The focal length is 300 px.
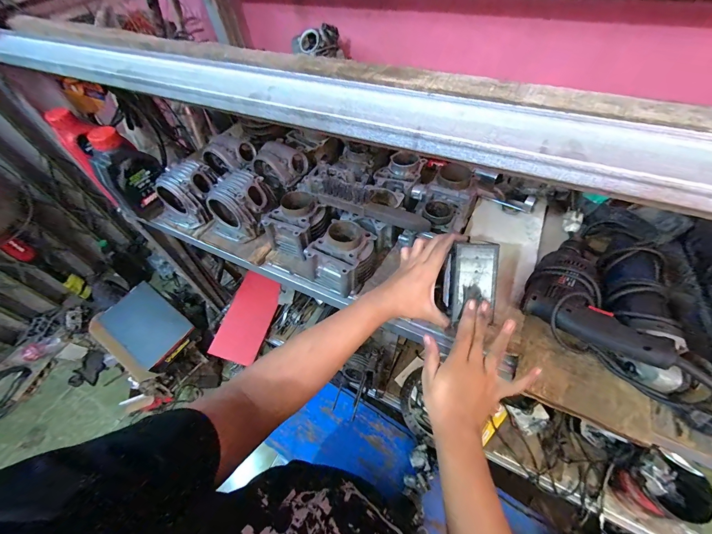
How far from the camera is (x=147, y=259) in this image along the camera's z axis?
188.4cm

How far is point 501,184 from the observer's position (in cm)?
67.6

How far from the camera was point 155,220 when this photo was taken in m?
0.747

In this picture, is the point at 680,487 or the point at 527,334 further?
the point at 680,487

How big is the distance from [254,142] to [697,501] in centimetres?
133.0

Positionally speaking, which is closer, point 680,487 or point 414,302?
point 414,302

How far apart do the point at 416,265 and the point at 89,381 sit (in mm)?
1894

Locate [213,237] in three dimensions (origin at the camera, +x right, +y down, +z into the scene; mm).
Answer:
(-322, -67, 684)

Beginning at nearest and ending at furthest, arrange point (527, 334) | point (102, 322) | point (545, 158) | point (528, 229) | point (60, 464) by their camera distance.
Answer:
point (545, 158)
point (60, 464)
point (527, 334)
point (528, 229)
point (102, 322)

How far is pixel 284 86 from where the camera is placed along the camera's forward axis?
0.273 m

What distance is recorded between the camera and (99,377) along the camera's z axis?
5.053 feet

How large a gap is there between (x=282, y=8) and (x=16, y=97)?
647 millimetres

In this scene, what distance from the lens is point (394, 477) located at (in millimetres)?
874

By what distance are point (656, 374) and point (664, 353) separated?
52 millimetres

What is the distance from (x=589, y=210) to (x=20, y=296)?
2.632 meters

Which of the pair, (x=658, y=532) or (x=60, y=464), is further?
(x=658, y=532)

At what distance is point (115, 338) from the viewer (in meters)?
1.398

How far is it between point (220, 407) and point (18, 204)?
1.721m

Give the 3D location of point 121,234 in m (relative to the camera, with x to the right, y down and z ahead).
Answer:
(-1.609, -0.225, 2.074)

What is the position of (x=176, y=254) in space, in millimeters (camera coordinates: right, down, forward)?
(-579, -42, 977)

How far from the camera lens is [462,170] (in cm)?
62.9

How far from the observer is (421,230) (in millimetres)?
571

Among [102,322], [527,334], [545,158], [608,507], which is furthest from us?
[102,322]
